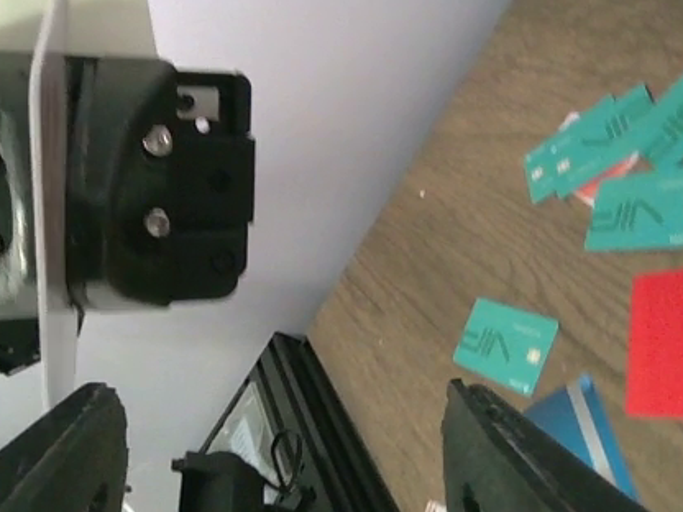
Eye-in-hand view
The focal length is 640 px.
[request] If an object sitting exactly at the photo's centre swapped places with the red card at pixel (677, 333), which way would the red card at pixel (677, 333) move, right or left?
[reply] left
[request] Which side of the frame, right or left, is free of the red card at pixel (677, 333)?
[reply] left
